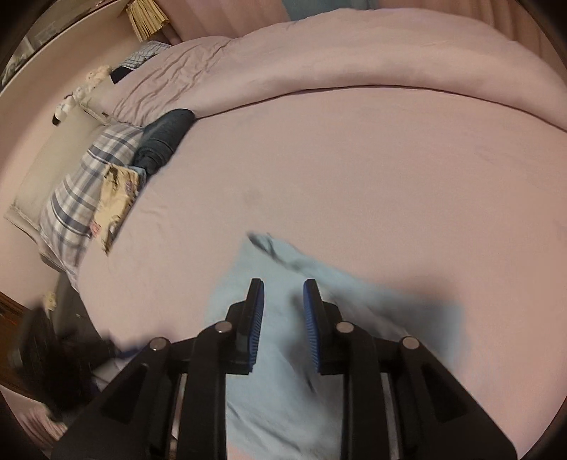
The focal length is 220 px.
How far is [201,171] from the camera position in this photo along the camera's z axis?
0.398 metres

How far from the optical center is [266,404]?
0.158 meters

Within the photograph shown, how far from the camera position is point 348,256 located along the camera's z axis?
0.686 ft

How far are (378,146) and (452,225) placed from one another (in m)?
0.148

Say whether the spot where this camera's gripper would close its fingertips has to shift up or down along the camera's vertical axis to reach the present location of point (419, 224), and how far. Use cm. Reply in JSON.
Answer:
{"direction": "up", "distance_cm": 4.6}

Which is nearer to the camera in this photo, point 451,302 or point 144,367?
point 144,367

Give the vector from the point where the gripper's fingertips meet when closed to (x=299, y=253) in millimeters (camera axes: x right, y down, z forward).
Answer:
(16, -16, 98)

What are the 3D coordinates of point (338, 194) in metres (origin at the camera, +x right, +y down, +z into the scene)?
(0.064, -0.047, 0.250)

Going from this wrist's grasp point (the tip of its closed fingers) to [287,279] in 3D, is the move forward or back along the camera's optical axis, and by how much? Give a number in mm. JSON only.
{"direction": "forward", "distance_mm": 87}

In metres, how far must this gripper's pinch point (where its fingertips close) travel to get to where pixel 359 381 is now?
0.080

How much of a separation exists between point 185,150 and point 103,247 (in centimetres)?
34.4

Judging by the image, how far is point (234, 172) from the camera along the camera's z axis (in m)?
0.347

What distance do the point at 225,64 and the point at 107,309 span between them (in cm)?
92.9

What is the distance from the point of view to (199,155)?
0.441 metres

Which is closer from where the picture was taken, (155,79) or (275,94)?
(275,94)

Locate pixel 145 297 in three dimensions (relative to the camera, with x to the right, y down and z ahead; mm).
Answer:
(-218, 99, 287)

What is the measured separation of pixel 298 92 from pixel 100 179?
27.80 inches

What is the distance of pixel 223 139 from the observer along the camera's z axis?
0.430 meters

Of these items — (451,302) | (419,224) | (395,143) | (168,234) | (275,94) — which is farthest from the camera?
(275,94)

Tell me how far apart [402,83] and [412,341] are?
0.451 meters

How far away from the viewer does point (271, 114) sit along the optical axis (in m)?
0.411

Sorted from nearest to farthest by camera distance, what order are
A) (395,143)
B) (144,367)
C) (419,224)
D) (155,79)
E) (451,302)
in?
(144,367) → (451,302) → (419,224) → (395,143) → (155,79)

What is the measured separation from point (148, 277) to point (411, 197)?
394 millimetres

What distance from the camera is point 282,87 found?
1.382ft

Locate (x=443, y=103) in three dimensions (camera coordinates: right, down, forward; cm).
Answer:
(28.2, -23.2, 25.5)

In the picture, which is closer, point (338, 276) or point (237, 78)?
point (338, 276)

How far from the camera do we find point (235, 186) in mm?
325
